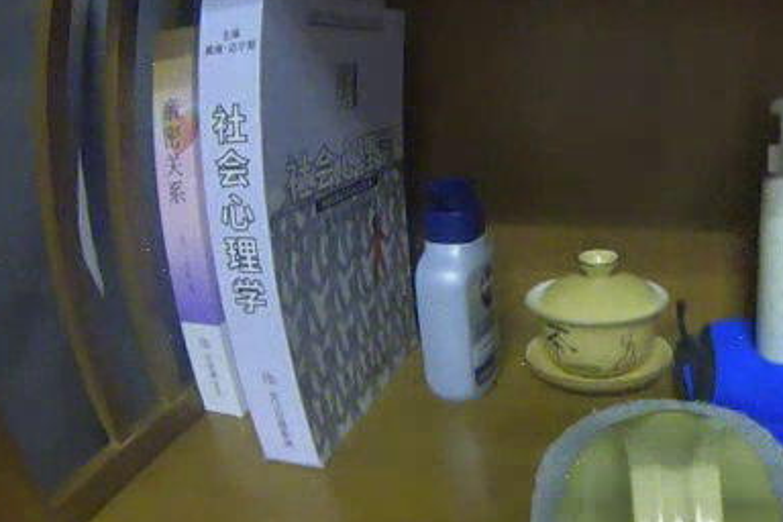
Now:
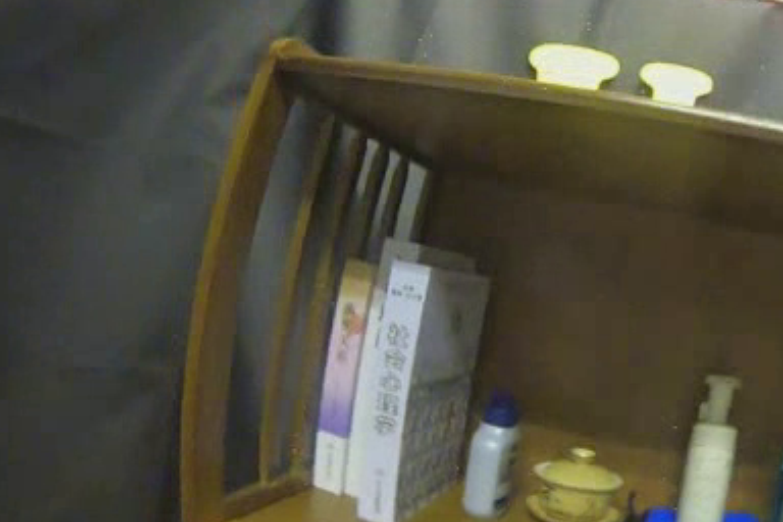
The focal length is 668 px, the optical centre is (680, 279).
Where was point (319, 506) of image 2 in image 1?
[223, 445]
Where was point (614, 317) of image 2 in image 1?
[607, 41]
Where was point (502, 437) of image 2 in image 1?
[464, 260]
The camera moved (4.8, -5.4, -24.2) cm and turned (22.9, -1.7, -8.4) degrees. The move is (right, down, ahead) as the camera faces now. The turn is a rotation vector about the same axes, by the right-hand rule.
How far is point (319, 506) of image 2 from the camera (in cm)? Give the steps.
In image 1: (223, 445)
Lens distortion: too large to triangulate
Depth by eye ≈ 47.7 cm
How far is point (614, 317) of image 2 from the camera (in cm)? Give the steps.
In image 1: (607, 41)
Lens distortion: too large to triangulate
Depth by eye ≈ 69.6 cm
